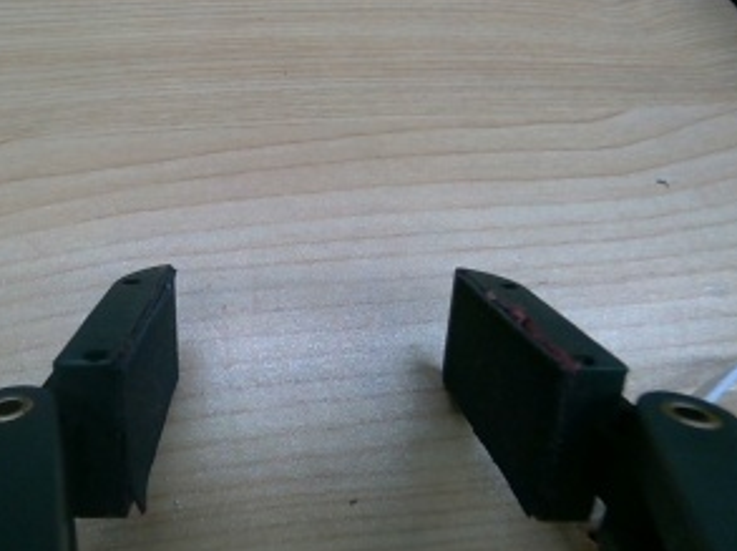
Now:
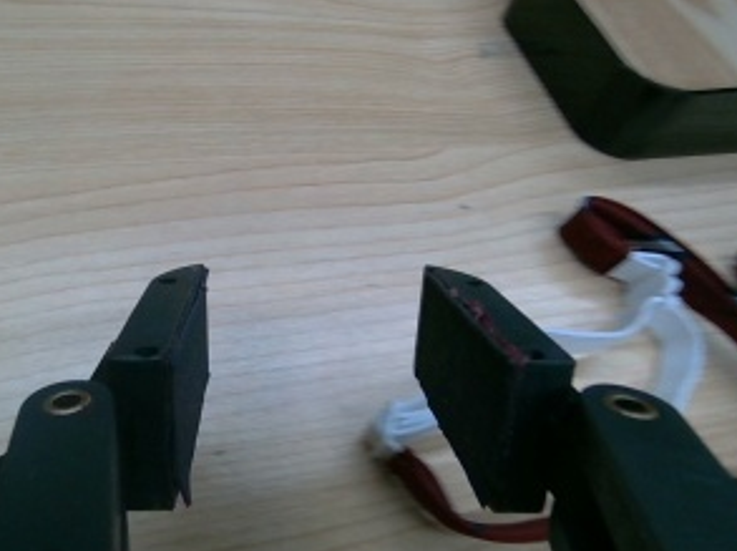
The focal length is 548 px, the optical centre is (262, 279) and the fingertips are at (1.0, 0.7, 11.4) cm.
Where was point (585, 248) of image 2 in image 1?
out of view
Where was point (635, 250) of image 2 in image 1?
out of view
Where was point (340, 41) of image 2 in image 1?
out of view
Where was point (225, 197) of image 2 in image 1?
[348, 167]
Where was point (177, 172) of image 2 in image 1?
[288, 136]
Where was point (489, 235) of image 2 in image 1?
[702, 219]
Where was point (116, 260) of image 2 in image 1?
[217, 242]
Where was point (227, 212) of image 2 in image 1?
[352, 185]
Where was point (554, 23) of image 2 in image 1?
out of view
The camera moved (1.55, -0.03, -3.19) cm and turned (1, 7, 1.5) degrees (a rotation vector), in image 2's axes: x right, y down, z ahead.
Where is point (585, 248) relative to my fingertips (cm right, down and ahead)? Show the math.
In image 1: out of view, so can't triangulate
Depth by eye ≈ 16.5 cm
Right of the camera = (x − centre x) × depth ÷ focal length = (585 − 262) × 16.5 ÷ 548 = 9.7 cm
Down from the camera = (y − centre y) × depth ÷ focal length = (248 − 279) × 16.5 ÷ 548 = -0.9 cm
Offset = (right, down, depth) − fingertips = (9.7, -0.9, 16.5) − (1.0, 0.7, 11.4) = (8.7, -1.6, 5.1) cm
Between the fingers? no
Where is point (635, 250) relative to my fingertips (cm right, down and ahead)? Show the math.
In image 1: out of view, so can't triangulate
Depth by eye ≈ 16.3 cm
Right of the camera = (x − centre x) × depth ÷ focal length = (635 − 262) × 16.3 ÷ 548 = 11.1 cm
Down from the camera = (y − centre y) × depth ÷ focal length = (250 − 279) × 16.3 ÷ 548 = -0.9 cm
Offset = (right, down, depth) − fingertips = (11.1, -0.9, 16.3) − (1.0, 0.7, 11.4) = (10.1, -1.6, 4.9) cm
Between the fingers? no
